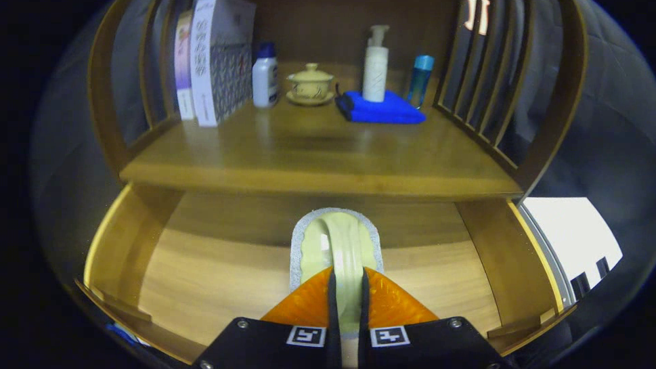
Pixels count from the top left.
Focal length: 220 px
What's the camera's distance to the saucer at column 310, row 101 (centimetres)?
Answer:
36.6
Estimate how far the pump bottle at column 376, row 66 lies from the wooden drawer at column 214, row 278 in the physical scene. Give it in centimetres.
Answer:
46.5
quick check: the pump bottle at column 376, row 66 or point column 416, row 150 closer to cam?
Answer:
point column 416, row 150
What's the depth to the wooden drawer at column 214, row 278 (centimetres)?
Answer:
23.7
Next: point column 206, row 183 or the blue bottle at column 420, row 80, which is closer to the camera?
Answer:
point column 206, row 183
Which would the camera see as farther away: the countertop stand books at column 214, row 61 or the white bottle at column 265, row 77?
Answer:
white bottle
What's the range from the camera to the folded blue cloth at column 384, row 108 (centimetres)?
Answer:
34.5
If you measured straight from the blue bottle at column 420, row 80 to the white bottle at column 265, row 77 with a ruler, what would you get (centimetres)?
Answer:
28.1
